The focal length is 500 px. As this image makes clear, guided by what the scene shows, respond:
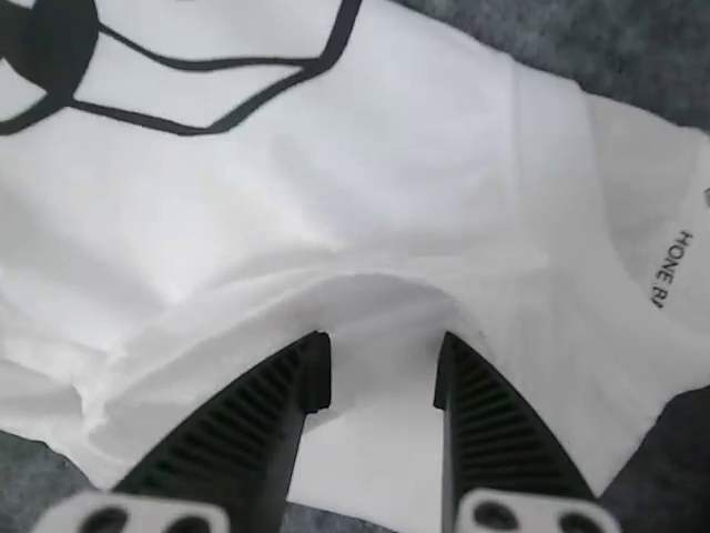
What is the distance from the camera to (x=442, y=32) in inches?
5.18

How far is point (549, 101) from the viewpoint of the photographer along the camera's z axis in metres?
0.132

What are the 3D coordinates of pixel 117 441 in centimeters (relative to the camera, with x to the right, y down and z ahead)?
(-6.5, 4.5, 13.1)

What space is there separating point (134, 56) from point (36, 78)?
2.7cm

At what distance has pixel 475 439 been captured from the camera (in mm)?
93

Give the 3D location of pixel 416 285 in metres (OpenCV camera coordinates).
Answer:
(0.013, 0.005, 0.125)

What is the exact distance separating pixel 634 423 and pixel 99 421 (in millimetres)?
141

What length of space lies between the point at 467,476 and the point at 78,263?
109mm

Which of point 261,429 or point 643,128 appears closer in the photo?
point 261,429

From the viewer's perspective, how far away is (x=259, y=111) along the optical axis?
13.3 centimetres

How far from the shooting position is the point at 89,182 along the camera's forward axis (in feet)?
0.435

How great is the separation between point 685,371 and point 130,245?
5.95 inches

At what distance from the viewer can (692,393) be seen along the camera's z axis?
152 millimetres

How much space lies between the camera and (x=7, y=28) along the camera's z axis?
13.0 centimetres

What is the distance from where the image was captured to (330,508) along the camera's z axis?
142mm

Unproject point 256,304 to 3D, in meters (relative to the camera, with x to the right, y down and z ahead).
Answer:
(-0.028, 0.010, 0.127)

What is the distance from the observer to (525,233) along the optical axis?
12.7 cm

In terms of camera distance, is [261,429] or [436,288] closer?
[261,429]

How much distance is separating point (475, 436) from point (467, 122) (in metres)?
0.080

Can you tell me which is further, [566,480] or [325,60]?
[325,60]

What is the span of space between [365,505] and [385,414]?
0.092ft
